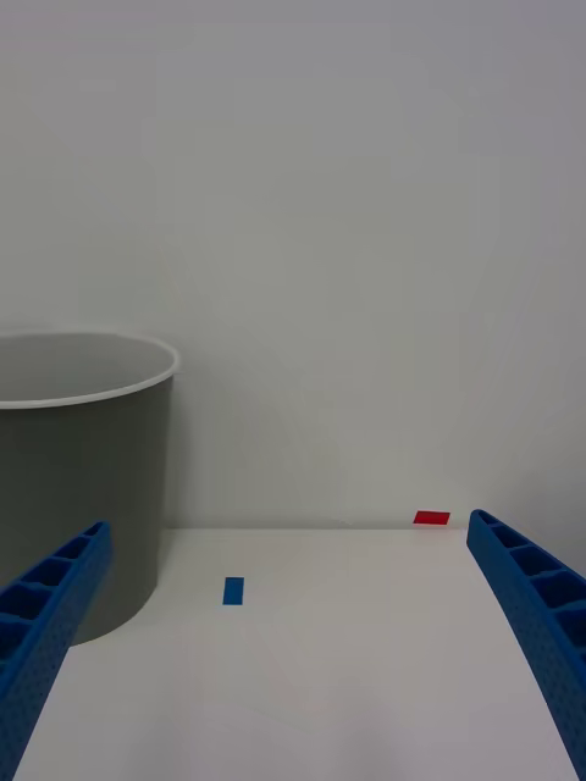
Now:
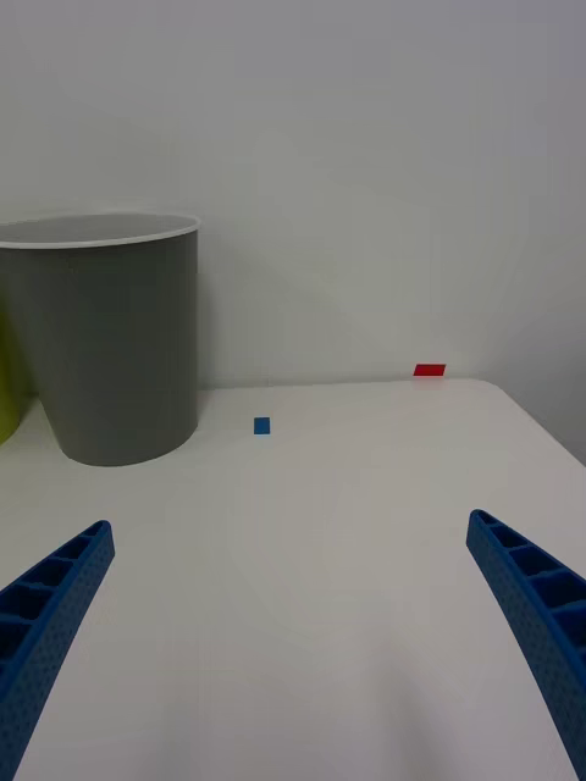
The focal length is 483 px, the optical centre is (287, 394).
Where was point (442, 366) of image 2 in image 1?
[446, 514]
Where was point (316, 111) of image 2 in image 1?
[319, 241]
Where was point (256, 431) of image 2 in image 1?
[227, 600]
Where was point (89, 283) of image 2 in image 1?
[22, 448]
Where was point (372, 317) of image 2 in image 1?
[370, 459]
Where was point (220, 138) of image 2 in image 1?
[209, 262]
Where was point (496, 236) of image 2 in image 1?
[511, 379]
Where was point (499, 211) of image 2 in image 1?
[516, 355]
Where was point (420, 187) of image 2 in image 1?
[430, 325]
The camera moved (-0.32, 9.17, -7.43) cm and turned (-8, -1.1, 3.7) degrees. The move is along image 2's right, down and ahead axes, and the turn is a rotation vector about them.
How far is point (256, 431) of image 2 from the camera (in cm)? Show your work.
Match in image 1: (227, 600)
Lens distortion: small
Corrected for the turn = (227, 600) rotated by (8, 1.1, -3.7) degrees = (250, 527)
Shift in y = 527 - 431 = 96 px
Pixels from centre = 527 - 394 = 133 px
Depth = (focal length · move down - pixels from centre · move ahead) / shift = (483 · 9.17 - 133 · (-7.43)) / 96 = (4429.11 - (-988.19)) / 96 = 5417.3 / 96 = 56.4 cm
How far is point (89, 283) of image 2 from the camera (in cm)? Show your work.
Match in image 1: (22, 448)
Lens distortion: small
Corrected for the turn = (22, 448) rotated by (8, 1.1, -3.7) degrees = (38, 397)
Shift in y = 397 - 283 = 114 px
Pixels from centre = 397 - 394 = 3 px
Depth = (focal length · move down - pixels from centre · move ahead) / shift = (483 · 9.17 - 3 · (-7.43)) / 114 = (4429.11 - (-22.29)) / 114 = 4451.4 / 114 = 39.0 cm
